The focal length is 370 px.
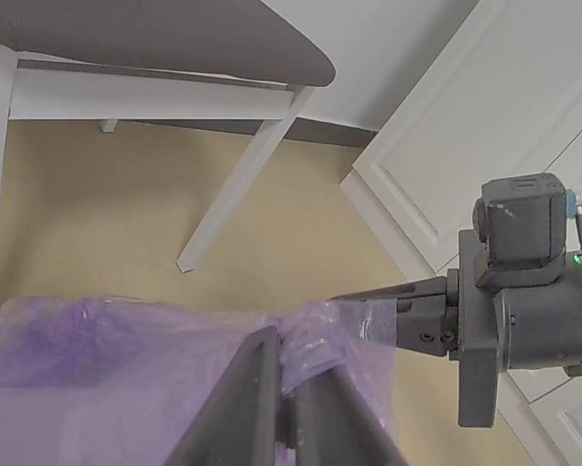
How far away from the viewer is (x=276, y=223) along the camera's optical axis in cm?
89.1

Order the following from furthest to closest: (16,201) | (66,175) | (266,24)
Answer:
(66,175) > (16,201) > (266,24)

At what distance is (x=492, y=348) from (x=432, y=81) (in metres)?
0.90

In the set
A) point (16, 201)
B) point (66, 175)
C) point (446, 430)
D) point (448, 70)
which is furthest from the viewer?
point (448, 70)

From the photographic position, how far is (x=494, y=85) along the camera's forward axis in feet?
2.55

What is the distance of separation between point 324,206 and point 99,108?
83.3cm

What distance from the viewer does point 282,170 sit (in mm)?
1055

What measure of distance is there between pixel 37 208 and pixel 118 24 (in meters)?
0.48

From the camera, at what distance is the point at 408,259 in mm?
1020

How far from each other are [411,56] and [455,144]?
0.47 metres

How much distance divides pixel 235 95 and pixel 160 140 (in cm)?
55.1

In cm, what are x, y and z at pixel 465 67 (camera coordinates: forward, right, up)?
(82.1, 44.5, 39.5)

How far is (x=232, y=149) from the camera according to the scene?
983mm

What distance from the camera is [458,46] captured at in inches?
32.43

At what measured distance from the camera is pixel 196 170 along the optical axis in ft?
2.79

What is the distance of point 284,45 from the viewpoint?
35.6 cm

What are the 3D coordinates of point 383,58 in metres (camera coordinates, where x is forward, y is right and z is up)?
(1.093, 0.307, 0.549)

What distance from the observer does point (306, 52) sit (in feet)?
1.25

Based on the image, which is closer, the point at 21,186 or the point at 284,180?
the point at 21,186

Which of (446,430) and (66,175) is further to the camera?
(446,430)

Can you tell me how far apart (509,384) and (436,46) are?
108.3 cm

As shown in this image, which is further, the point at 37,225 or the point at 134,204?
the point at 134,204

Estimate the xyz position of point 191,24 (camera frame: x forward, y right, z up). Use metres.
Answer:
(0.263, -0.081, 0.166)
